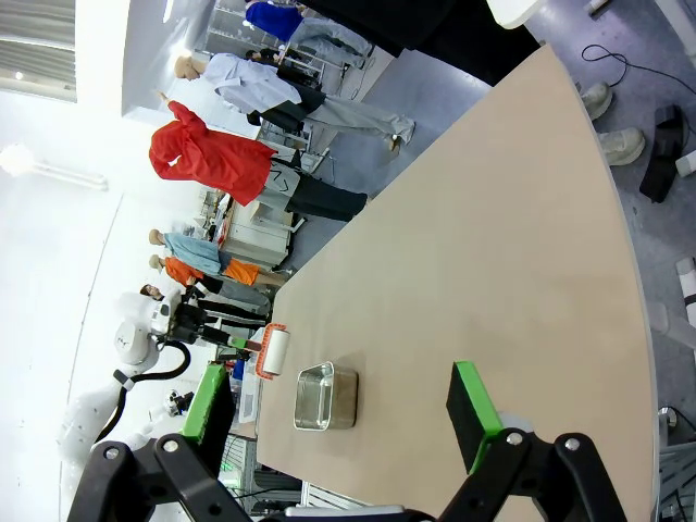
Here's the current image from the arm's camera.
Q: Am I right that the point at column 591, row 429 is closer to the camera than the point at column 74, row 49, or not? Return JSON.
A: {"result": true}
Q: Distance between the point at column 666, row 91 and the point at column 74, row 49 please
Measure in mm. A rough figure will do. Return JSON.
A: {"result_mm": 4907}
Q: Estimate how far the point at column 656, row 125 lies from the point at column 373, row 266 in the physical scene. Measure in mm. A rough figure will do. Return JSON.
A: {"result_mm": 1073}
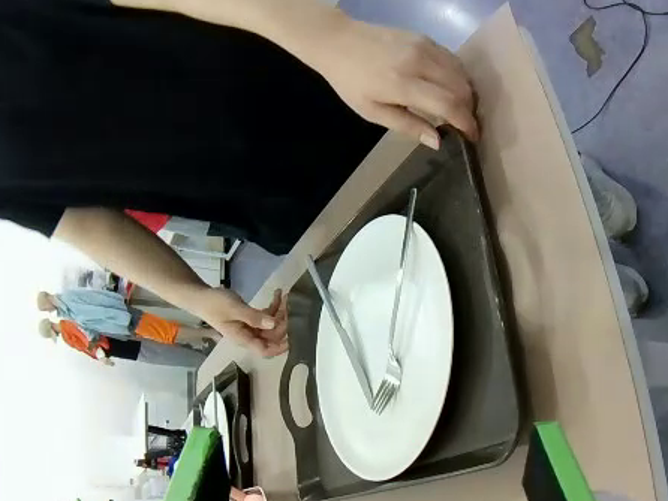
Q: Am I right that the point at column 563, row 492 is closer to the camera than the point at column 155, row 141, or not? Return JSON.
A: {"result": true}
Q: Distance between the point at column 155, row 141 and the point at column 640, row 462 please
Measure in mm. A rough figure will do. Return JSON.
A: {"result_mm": 630}
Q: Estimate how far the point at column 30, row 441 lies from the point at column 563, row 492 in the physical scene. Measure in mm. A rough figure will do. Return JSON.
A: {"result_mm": 4972}
